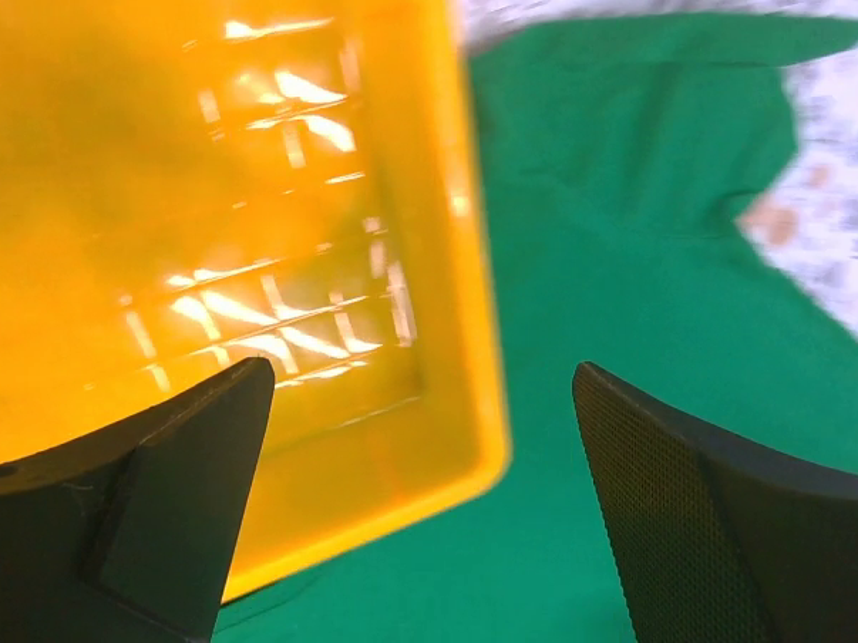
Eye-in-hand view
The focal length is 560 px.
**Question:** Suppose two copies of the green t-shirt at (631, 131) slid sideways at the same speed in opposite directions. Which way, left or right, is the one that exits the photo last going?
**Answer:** left

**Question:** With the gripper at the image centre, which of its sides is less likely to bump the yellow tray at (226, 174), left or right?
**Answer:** right

